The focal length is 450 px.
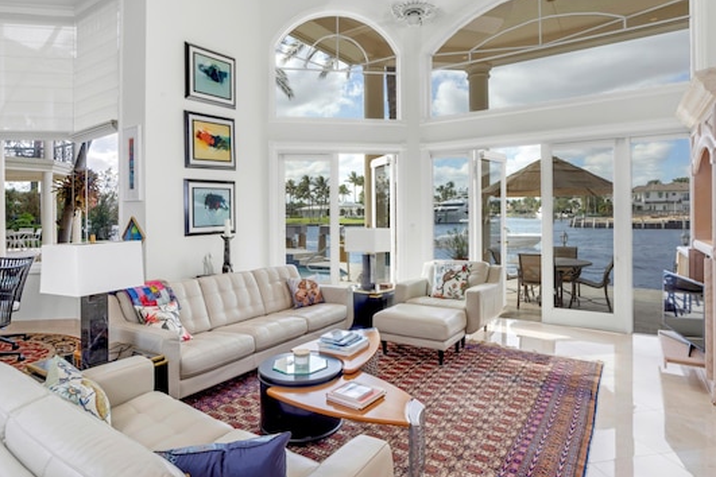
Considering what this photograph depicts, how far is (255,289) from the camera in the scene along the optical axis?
453 centimetres

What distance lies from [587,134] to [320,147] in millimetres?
3277

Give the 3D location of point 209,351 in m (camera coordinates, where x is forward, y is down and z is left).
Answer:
(3.32, 0.83, 1.09)

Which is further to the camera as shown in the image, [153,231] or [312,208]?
[312,208]

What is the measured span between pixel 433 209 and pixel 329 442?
4185mm

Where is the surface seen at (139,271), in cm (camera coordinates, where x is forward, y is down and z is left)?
(258, 19, 125)

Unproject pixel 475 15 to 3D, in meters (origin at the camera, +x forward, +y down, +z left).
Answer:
(5.99, -3.01, -1.58)

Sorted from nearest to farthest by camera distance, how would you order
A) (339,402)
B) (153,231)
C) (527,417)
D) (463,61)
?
(339,402), (527,417), (153,231), (463,61)

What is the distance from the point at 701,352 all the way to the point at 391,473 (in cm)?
336

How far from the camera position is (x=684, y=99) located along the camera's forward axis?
3811 millimetres

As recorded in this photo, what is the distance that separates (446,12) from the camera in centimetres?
614

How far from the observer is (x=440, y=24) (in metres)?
6.21

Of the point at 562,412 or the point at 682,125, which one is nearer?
the point at 562,412

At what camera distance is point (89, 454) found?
1.07m

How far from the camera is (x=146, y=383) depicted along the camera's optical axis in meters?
2.50

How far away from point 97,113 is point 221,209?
5.68 feet

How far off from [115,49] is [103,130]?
0.88 meters

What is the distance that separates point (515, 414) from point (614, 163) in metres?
3.46

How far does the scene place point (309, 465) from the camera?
177 centimetres

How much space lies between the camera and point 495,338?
498cm

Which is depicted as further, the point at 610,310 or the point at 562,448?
the point at 610,310

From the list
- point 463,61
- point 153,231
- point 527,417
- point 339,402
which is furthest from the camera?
point 463,61

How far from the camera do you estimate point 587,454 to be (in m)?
2.64
